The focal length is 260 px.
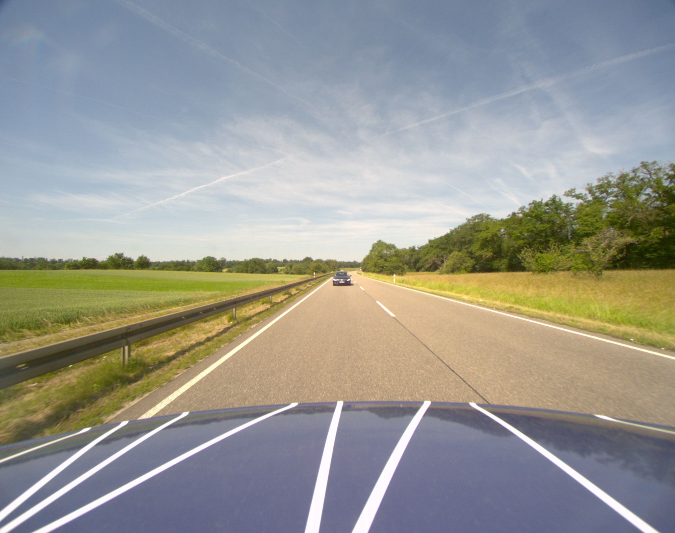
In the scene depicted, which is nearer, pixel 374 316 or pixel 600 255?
pixel 374 316

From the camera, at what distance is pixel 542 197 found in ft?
218

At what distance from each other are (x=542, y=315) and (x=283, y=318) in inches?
359

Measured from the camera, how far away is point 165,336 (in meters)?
4.75

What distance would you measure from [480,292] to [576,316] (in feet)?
20.6

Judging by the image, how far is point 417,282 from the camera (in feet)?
90.7

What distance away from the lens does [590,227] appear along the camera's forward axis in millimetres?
50458

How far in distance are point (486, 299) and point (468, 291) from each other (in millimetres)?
2731

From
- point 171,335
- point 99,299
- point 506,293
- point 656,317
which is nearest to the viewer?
point 171,335

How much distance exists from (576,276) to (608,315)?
51.5 ft

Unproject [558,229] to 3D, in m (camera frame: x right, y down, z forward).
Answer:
(57.17, -9.33, 66.13)

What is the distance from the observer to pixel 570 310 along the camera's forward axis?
8971mm

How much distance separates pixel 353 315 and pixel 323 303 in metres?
3.73

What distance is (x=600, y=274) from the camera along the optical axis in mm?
18659

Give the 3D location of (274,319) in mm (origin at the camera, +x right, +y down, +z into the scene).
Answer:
(-2199, 1882, 9073)

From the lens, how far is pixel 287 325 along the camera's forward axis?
805 cm

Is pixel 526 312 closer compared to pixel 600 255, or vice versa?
pixel 526 312

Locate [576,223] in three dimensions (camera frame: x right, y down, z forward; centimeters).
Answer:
(5895, -1063, 6320)

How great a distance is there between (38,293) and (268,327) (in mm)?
36144

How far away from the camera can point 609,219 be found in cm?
4315

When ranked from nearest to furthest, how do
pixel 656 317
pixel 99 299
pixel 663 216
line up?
1. pixel 656 317
2. pixel 99 299
3. pixel 663 216

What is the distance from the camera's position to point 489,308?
10427 mm

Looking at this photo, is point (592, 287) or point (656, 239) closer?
point (592, 287)
